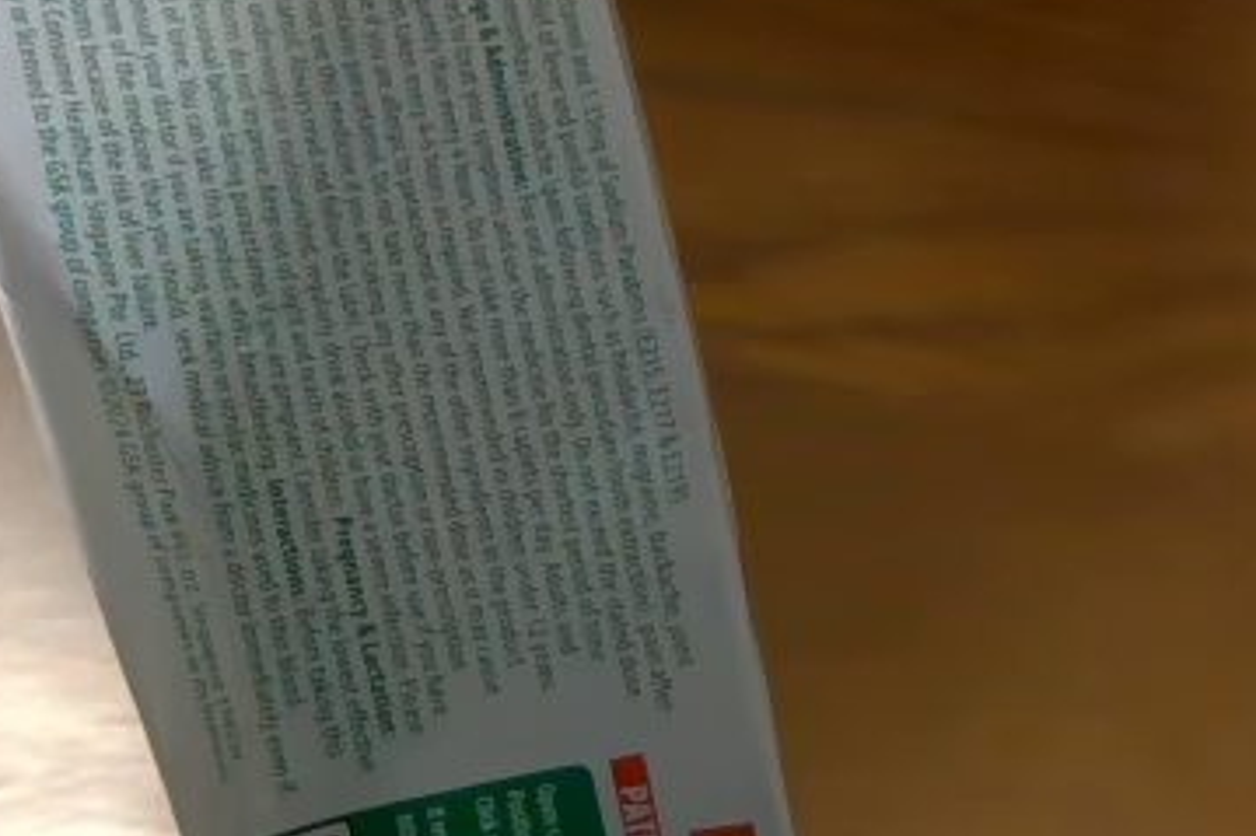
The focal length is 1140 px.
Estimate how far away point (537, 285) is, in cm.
7.8
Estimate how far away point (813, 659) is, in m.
0.30
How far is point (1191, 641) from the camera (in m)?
0.33
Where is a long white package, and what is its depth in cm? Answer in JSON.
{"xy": [306, 162], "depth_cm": 7.8}
